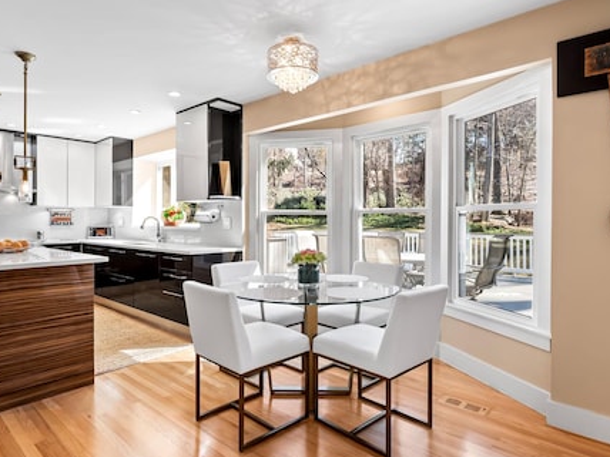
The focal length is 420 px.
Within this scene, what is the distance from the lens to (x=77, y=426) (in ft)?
7.49

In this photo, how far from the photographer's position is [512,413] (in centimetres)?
261

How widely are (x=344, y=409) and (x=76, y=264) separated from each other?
2088 millimetres

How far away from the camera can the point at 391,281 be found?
327 cm

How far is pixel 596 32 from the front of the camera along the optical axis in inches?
94.5

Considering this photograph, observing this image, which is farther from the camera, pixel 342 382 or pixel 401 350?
pixel 342 382

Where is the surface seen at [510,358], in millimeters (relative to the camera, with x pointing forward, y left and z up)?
(2890, -1384, -886)

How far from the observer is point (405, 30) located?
111 inches

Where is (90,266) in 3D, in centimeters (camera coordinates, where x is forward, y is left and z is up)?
(295, 158, -28)

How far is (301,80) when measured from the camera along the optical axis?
2653mm

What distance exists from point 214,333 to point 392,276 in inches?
63.1

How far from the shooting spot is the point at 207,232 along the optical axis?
16.4 ft

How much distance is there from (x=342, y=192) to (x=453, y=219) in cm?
110

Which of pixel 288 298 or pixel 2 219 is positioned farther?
pixel 2 219

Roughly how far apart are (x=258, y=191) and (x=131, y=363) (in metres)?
2.08

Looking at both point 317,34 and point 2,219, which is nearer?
point 317,34

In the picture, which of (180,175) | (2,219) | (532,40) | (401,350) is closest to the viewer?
(401,350)

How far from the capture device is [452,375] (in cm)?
324

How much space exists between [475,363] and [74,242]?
5349 millimetres

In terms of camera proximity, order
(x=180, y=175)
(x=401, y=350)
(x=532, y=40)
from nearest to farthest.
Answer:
(x=401, y=350) → (x=532, y=40) → (x=180, y=175)

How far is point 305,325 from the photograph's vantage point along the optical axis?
269 cm

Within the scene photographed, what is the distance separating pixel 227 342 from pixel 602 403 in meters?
2.05

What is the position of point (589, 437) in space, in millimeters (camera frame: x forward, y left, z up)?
(2334, -1546, -1151)
